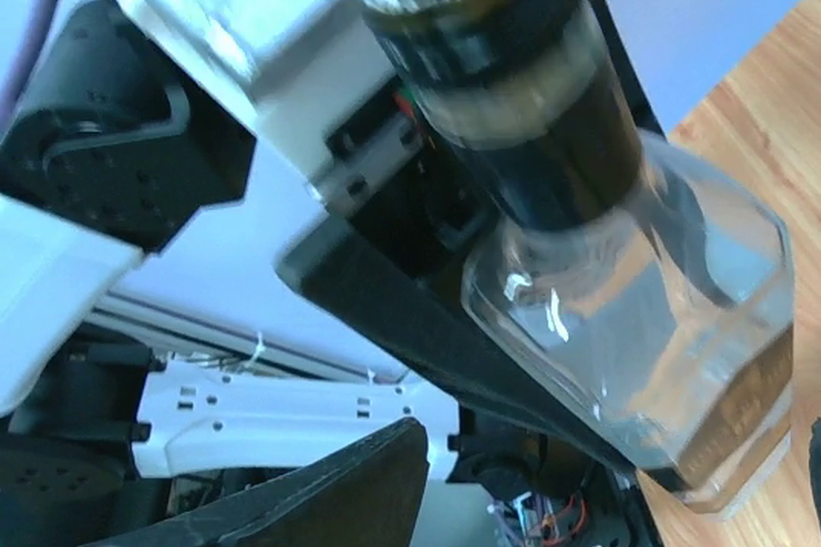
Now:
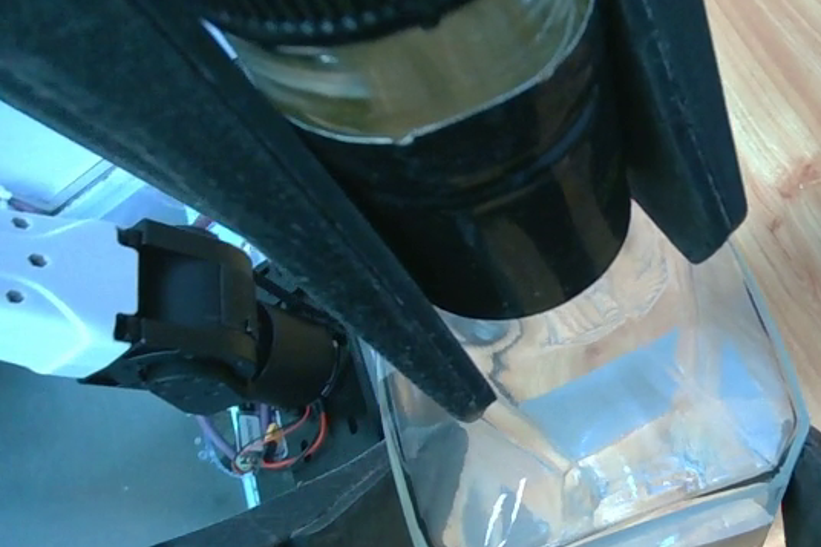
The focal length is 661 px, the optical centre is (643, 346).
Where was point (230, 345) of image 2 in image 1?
[523, 446]
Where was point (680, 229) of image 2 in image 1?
moved
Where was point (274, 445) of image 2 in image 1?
[549, 529]
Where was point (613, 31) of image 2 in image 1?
moved
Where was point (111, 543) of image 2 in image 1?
out of view
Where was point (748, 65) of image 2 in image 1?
out of view
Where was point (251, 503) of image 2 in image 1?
out of view
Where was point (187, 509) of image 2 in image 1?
out of view
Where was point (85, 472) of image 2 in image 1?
out of view
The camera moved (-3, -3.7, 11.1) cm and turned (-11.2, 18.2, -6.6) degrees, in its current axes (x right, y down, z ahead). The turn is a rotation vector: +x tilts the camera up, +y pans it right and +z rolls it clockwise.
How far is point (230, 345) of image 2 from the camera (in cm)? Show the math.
Match in image 1: (523, 446)
Lens distortion: small
Without the rotation = (523, 446) rotated by (11.2, -18.2, 6.6) degrees = (282, 290)
Disparity in y = 290 - 345 = -55 px
Pixels from centre = 290 - 346 = -56 px
Depth = (focal length * move down - pixels from centre * move ahead) / disparity = (661 * (-3.7) - (-56) * 11.1) / (-55) = (-2445.7 - (-621.6)) / (-55) = -1824.1 / (-55) = 33.2 cm
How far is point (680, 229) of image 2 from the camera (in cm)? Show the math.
Match in image 1: it moved, so can't triangulate
Depth ≈ 8.1 cm
